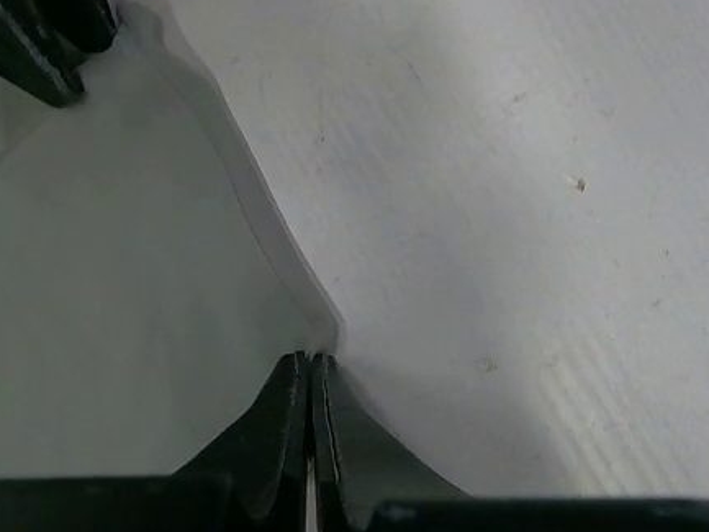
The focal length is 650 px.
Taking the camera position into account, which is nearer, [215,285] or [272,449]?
[272,449]

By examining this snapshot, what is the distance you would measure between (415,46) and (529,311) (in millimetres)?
68

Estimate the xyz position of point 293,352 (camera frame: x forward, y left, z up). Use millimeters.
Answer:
(148, 14, -20)

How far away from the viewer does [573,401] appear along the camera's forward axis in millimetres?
144

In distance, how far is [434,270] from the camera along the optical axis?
0.150m

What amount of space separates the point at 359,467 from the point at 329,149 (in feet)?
0.300

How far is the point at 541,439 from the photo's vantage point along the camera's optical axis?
14.5cm

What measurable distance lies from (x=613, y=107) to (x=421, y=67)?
4.4 cm

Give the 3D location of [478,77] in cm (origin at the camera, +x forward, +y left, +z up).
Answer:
(15.1, -2.9, 4.4)

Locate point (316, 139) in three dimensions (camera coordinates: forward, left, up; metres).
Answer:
(0.156, 0.009, 0.031)

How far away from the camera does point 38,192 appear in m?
0.166

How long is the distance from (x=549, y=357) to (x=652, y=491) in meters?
0.035

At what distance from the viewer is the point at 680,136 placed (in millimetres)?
144

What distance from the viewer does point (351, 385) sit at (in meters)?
0.152

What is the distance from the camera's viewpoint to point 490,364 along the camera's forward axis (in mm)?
147

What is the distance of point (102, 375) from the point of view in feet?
0.529

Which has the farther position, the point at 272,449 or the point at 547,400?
the point at 547,400

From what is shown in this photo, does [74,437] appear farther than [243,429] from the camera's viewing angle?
Yes

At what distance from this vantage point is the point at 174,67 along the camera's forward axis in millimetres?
163

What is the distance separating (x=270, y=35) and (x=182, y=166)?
0.131 feet

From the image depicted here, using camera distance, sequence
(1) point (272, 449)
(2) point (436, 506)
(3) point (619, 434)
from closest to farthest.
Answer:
(2) point (436, 506) → (1) point (272, 449) → (3) point (619, 434)

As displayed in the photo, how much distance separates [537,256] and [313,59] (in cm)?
7.1

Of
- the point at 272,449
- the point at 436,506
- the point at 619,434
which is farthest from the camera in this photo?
the point at 619,434
